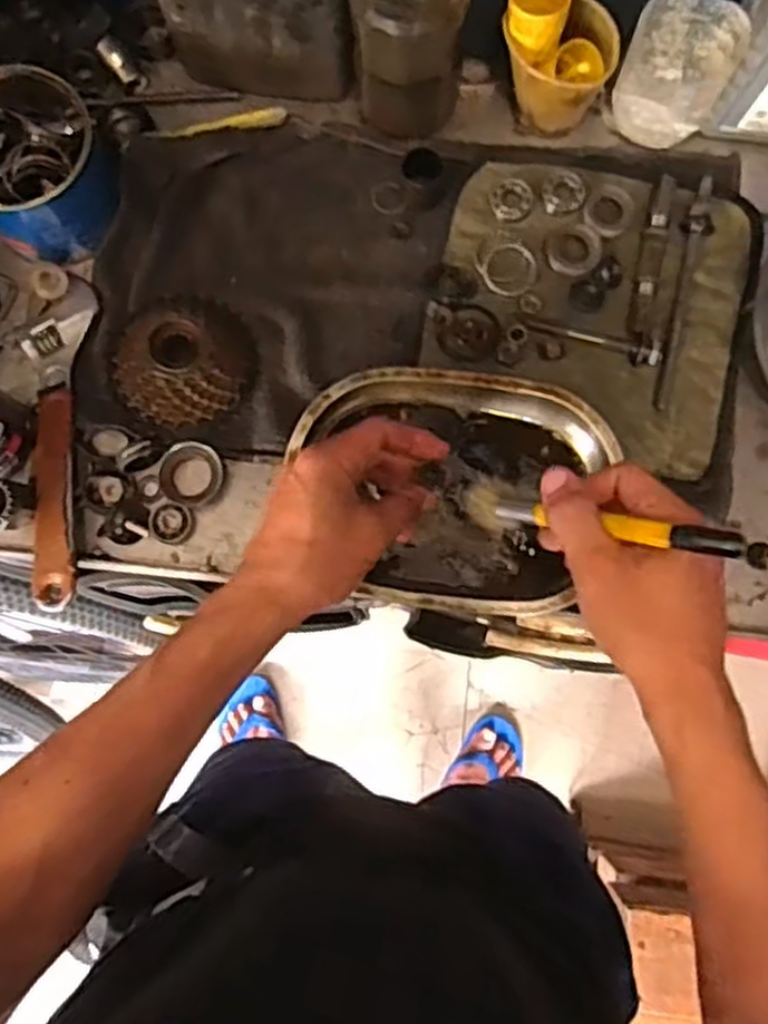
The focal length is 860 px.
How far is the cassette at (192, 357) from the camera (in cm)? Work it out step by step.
Edges: (110, 365), (257, 365)
Actual size ≈ 10.3 cm
Size in the image = 257 - 110 = 147 px
Depth = focal length * actual size / size in the image = 860 * 10.3 / 147 = 60.3 cm
